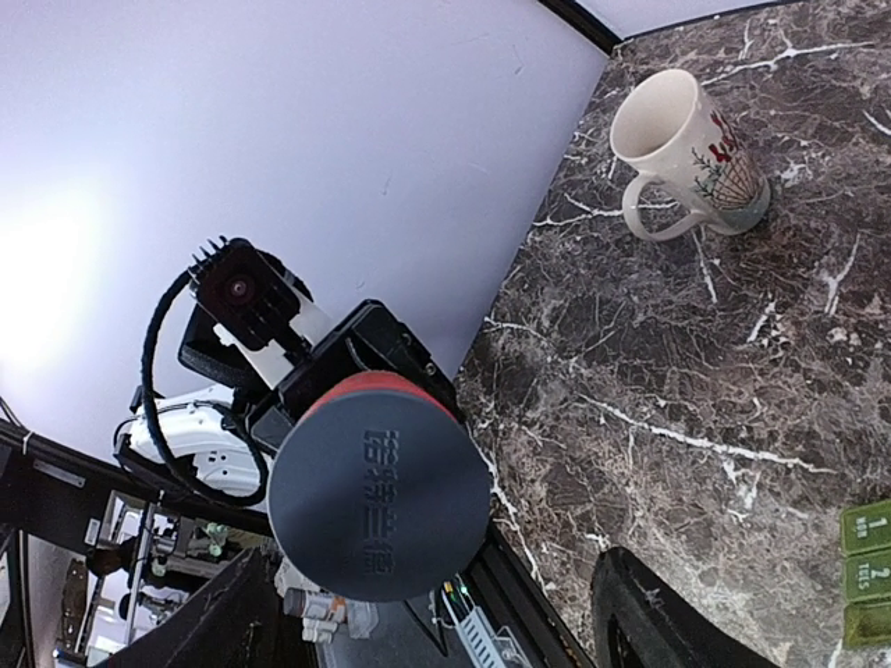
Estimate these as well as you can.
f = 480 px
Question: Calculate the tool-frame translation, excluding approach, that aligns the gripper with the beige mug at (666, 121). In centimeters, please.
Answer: Right: 19.6 cm, then up: 10.2 cm.

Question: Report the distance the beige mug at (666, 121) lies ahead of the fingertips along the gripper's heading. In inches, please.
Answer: 12.9 in.

